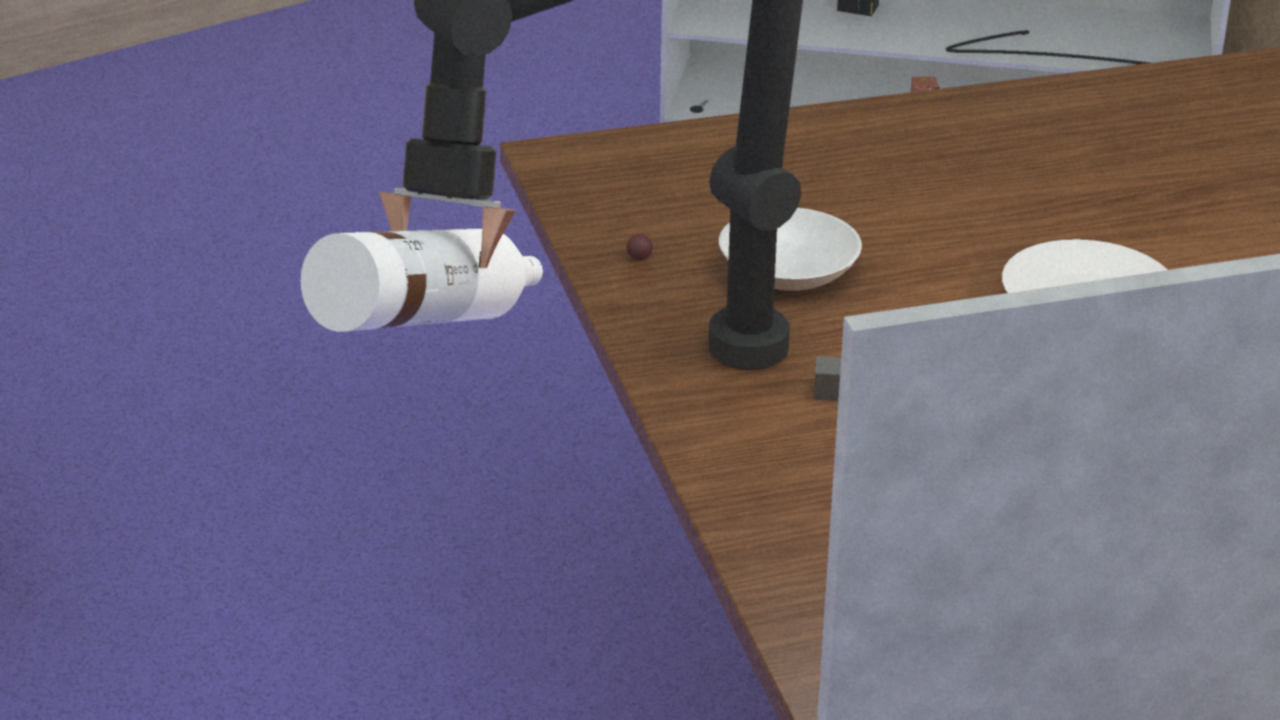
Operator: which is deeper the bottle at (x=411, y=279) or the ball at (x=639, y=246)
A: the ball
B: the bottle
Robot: A
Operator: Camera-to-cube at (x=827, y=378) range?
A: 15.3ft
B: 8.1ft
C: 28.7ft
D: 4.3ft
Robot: B
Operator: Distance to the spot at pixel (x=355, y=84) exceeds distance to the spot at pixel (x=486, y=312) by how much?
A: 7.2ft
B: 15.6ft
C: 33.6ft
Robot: A
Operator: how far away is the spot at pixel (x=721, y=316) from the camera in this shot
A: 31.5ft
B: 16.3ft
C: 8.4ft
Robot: C
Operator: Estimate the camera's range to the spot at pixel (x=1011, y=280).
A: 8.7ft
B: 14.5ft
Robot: A
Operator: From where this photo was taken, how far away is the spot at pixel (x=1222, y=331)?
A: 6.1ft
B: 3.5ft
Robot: A
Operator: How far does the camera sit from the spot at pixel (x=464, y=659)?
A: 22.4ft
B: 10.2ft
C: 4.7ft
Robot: B
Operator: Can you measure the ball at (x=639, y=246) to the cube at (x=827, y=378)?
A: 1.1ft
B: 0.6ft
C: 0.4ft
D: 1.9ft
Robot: A
